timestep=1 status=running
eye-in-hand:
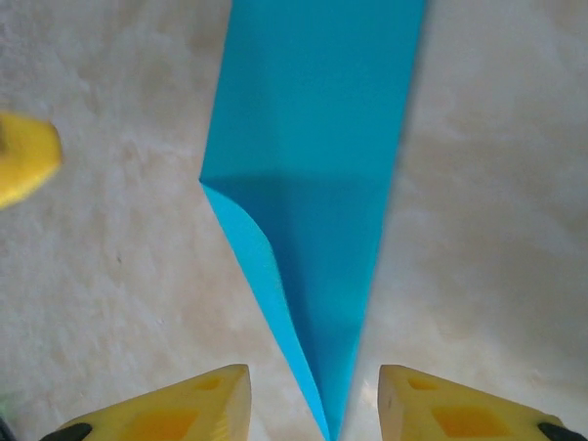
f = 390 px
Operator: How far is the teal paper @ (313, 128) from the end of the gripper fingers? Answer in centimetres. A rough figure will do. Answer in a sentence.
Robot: The separation between the fingertips and the teal paper @ (313, 128) measures 11 centimetres.
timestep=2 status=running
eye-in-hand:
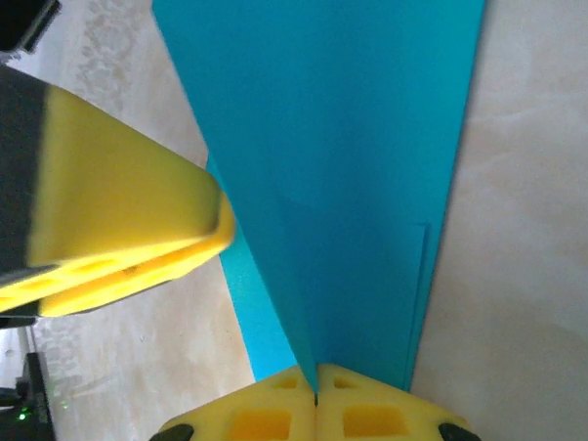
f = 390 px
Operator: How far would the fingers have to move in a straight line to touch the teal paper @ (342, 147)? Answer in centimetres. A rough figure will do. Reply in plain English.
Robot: Straight-line range from the fingertips to the teal paper @ (342, 147): 6 centimetres.
